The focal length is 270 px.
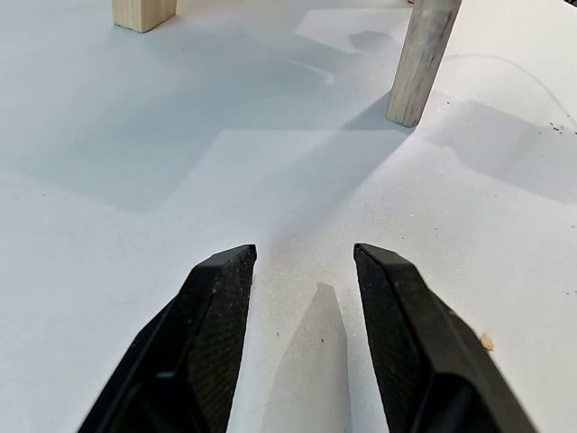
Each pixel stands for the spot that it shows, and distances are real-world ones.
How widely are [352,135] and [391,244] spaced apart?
0.08 m

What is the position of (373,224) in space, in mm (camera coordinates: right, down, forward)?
(39, -5, 136)

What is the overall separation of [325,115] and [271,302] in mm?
130

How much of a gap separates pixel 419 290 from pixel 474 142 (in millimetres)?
172

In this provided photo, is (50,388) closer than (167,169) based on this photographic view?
Yes

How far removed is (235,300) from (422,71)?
0.569ft

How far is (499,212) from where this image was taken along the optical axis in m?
0.15

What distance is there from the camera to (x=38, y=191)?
12.1 centimetres

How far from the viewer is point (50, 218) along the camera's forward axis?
0.12 m

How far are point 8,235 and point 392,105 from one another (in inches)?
8.48

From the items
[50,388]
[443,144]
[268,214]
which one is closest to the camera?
[50,388]

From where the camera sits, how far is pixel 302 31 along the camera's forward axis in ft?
0.79

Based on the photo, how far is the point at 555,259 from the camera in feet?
0.46

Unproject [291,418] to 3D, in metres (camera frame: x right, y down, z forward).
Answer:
(-0.001, 0.059, 0.087)

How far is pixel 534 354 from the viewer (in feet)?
0.36

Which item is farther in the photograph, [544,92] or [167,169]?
[544,92]

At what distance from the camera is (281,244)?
0.12 metres

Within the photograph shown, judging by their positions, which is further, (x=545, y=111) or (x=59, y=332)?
(x=545, y=111)

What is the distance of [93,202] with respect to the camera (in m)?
0.12

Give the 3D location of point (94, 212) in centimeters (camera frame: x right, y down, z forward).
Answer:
(-8.8, -0.9, 12.0)

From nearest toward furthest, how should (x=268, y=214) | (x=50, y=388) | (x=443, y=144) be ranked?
(x=50, y=388) → (x=268, y=214) → (x=443, y=144)

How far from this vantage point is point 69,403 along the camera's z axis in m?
0.09

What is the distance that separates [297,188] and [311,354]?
3.15 inches
